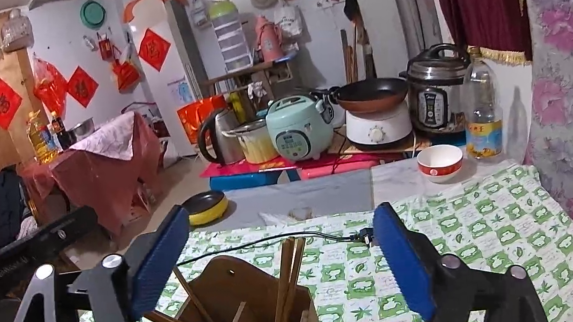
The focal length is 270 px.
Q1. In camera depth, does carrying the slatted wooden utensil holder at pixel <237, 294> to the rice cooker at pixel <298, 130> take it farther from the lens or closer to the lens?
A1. farther

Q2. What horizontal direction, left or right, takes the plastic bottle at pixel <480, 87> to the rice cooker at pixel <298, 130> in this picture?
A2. left

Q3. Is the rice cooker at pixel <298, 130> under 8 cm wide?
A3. no

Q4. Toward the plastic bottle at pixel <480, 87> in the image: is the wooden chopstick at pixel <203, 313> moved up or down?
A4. up

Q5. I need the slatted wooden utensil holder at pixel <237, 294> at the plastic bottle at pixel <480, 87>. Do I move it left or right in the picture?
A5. right

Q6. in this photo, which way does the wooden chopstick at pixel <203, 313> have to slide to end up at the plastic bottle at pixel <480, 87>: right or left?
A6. right

